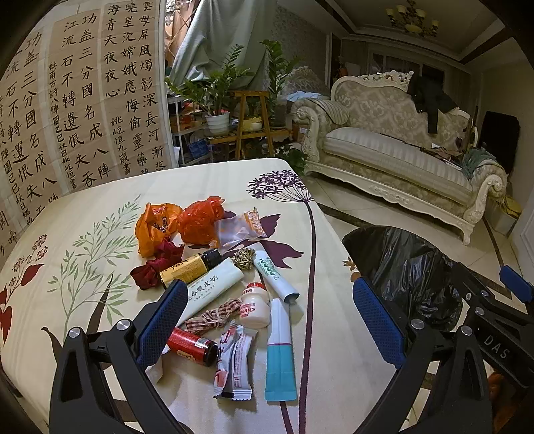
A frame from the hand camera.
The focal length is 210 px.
Q: gripper aperture needed for the small white yogurt-drink bottle at (254, 304) (millimetres)?
A: 25
Q: closest to cam between the white snack wrapper at (234, 364) and the small white yogurt-drink bottle at (254, 304)?
A: white snack wrapper
Q: How far is the red-labelled bottle at (192, 346) from me, looking through this camera (millimetres)?
A: 131
